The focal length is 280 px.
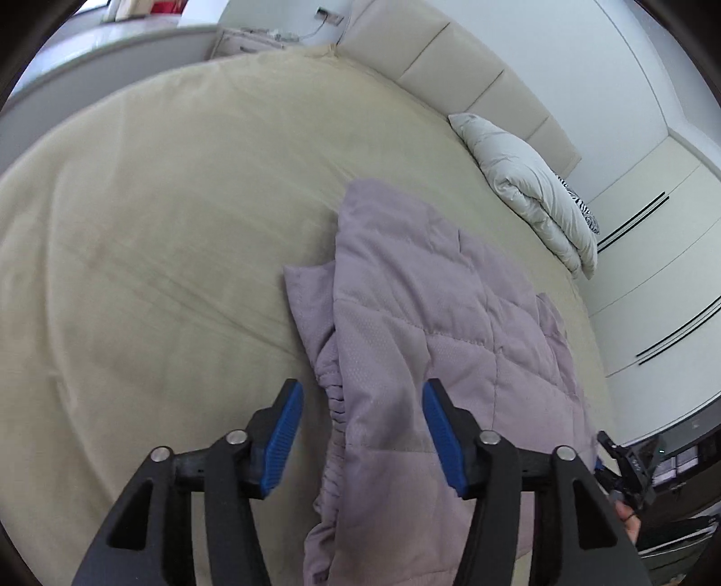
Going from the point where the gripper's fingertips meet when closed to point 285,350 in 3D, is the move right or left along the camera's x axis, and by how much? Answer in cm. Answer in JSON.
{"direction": "left", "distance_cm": 4.2}

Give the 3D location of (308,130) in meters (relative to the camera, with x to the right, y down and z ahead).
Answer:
(-0.071, -0.241, 0.306)

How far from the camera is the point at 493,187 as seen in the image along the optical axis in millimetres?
863

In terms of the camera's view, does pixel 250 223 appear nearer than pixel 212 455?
No

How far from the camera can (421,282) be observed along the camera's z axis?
0.527ft

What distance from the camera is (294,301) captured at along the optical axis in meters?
0.159

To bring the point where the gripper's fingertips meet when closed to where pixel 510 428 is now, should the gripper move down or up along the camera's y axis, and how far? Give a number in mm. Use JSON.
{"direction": "down", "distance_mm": 36}

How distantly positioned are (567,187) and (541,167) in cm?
46.3

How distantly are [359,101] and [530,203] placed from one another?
2.363ft

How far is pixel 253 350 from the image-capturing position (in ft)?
0.462

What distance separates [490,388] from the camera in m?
0.147

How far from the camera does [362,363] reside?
0.117 m

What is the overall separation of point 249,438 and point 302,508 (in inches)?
2.97

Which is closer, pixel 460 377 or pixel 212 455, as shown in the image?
pixel 212 455

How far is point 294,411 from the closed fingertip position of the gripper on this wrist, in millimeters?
42

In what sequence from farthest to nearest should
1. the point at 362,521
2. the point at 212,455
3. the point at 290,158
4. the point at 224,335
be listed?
the point at 290,158, the point at 224,335, the point at 362,521, the point at 212,455

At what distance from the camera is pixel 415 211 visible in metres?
0.202

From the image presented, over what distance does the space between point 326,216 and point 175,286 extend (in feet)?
0.466

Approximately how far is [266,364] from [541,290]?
0.684m

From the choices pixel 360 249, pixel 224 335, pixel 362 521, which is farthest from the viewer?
pixel 360 249

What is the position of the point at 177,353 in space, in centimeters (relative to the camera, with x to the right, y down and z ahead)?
(-9.3, 2.1, 11.6)

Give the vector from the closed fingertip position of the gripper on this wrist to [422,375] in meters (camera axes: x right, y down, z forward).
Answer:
(0.031, -0.003, 0.004)

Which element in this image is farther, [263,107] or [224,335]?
[263,107]

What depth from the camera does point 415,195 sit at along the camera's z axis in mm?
378

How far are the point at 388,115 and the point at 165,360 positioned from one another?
75.9cm

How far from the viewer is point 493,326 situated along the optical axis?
0.174 metres

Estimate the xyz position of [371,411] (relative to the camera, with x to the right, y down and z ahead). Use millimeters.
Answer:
(4, 39, 104)
